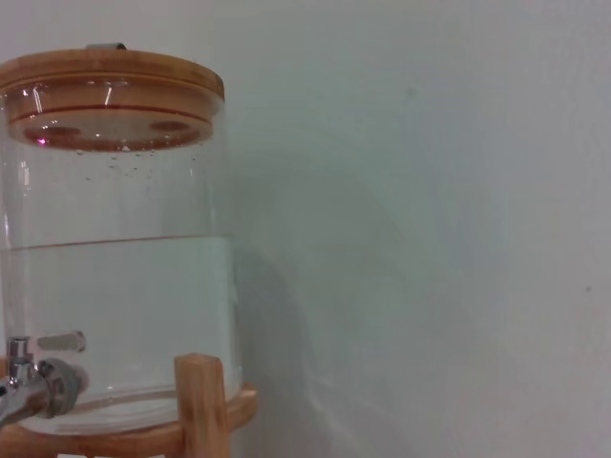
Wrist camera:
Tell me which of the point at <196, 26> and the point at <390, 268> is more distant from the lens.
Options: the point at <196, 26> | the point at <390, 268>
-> the point at <196, 26>
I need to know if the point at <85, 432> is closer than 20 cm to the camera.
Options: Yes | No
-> No
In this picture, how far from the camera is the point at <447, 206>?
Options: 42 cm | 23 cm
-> 42 cm
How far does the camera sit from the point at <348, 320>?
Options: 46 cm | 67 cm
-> 46 cm
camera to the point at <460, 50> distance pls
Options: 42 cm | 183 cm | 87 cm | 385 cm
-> 42 cm
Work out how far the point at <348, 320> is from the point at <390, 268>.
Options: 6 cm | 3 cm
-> 6 cm
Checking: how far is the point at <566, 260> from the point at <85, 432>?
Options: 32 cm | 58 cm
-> 32 cm
